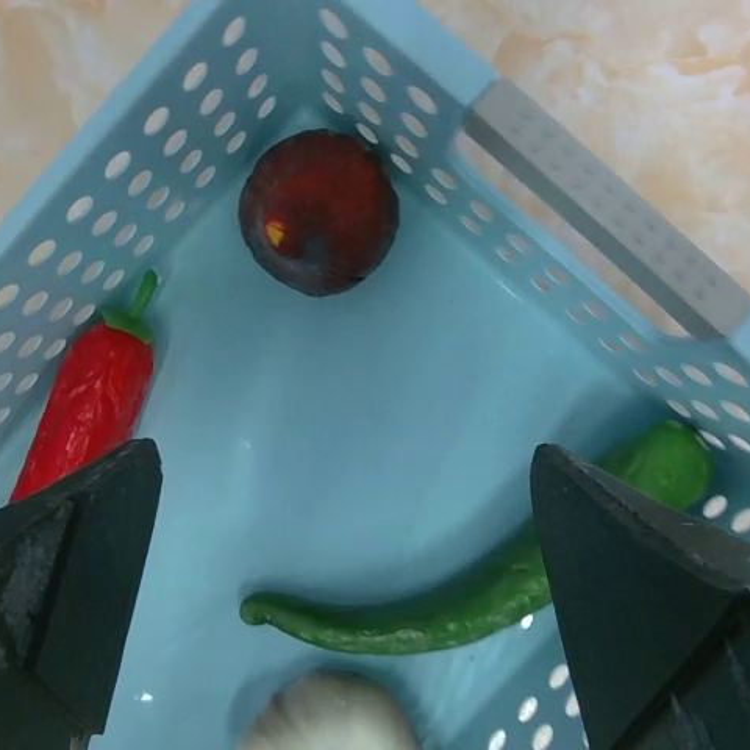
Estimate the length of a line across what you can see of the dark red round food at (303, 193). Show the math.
Actual span ≈ 4.8 cm
Endpoints: (264, 154), (375, 266)
Span in the image = √((375 - 264)² + (266 - 154)²) = 158 px
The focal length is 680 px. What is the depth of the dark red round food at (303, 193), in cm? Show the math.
Depth = focal length · actual span / span in the image = 680 · 4.8 / 158 = 20.7 cm
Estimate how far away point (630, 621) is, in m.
0.096
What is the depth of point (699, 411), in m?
0.203
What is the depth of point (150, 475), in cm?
14.6
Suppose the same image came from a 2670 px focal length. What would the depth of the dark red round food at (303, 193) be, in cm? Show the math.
Depth = focal length · actual span / span in the image = 2670 · 4.8 / 158 = 81.1 cm
